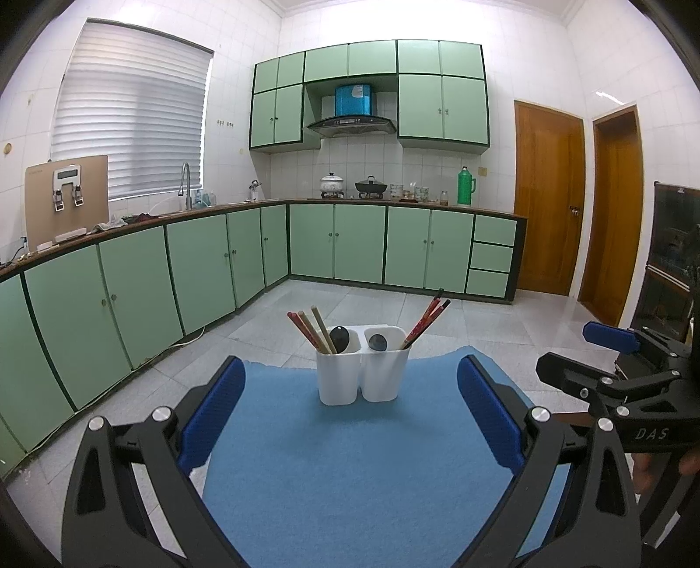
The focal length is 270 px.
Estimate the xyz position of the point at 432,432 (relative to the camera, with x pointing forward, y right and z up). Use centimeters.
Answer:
(37.4, 13.1, -23.7)

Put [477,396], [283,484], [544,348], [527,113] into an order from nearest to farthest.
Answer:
[477,396] → [283,484] → [544,348] → [527,113]

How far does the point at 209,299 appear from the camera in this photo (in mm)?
1568

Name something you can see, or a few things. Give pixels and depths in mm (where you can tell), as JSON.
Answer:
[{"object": "blue mat", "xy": [350, 459], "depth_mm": 330}, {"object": "black spoon", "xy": [339, 339]}, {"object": "white two-compartment holder", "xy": [362, 376], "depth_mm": 432}, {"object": "dark cabinet", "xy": [674, 245]}]

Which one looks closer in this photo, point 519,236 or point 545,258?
point 519,236

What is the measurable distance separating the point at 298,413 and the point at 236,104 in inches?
110.90

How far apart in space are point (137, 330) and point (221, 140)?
1863mm

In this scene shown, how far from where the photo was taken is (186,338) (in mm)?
1456

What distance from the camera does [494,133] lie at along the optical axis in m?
2.064

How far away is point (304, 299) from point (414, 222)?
1.107m

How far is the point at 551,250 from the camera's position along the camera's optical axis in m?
2.244

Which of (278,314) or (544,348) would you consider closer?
(544,348)

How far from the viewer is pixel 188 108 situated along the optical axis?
1.544 metres

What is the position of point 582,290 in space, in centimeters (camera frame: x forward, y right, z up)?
(208.8, 248.7, -5.0)

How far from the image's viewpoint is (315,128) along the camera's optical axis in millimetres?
2185

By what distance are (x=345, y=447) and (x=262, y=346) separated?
48.88 inches

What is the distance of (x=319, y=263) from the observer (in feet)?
8.245

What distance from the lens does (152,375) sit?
3.594ft
